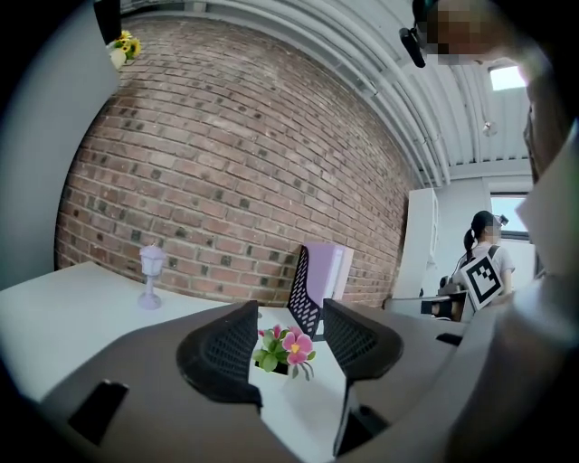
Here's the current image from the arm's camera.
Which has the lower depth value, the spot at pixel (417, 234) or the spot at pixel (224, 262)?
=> spot at pixel (224, 262)
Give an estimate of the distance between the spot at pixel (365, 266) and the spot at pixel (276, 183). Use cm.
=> 84.0
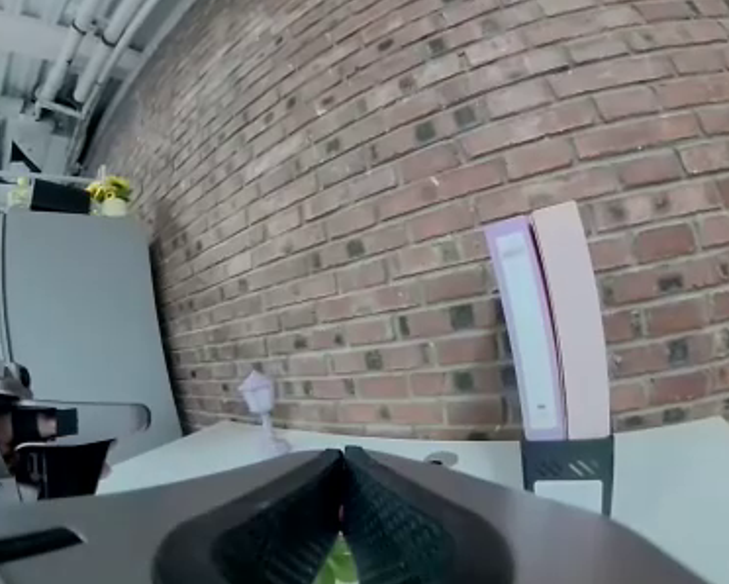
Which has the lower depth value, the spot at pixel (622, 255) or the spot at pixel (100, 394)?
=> spot at pixel (622, 255)
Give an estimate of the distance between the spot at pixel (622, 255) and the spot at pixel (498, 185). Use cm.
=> 23.4
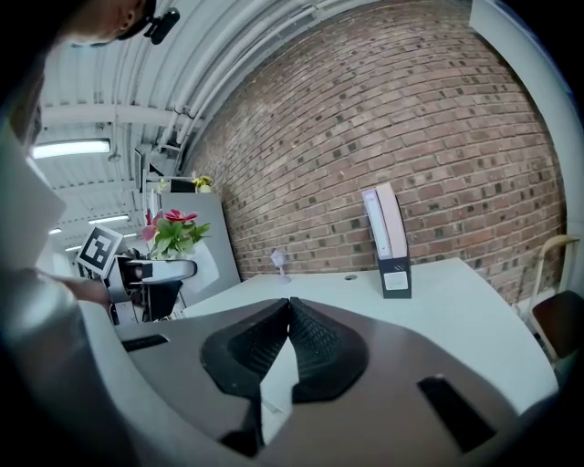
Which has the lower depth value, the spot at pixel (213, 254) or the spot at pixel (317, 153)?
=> spot at pixel (317, 153)
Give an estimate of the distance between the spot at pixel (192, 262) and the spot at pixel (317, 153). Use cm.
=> 73.0
